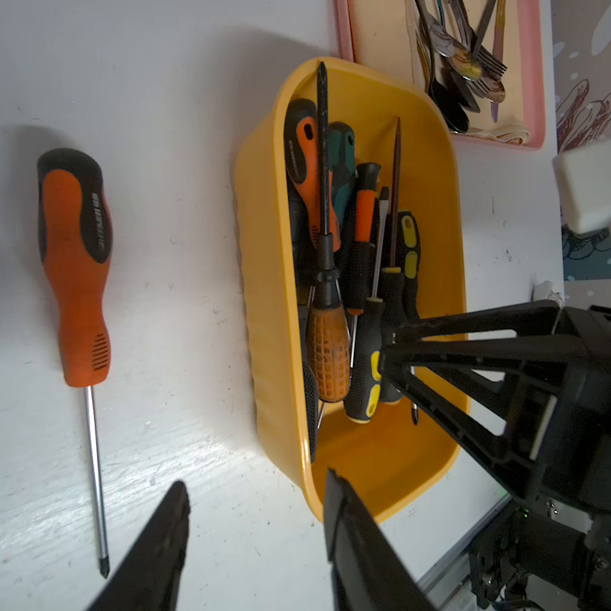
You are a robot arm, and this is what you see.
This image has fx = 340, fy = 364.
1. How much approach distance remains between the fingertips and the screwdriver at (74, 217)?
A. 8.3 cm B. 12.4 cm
A
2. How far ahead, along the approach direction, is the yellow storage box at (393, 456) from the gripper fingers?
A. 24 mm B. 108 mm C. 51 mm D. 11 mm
B
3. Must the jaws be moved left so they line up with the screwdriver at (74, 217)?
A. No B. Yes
B
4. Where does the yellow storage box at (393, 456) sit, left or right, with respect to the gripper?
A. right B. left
A
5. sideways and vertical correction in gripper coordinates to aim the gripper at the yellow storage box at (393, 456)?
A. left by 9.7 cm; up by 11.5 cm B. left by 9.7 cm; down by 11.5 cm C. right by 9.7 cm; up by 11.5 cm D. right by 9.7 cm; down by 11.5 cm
D
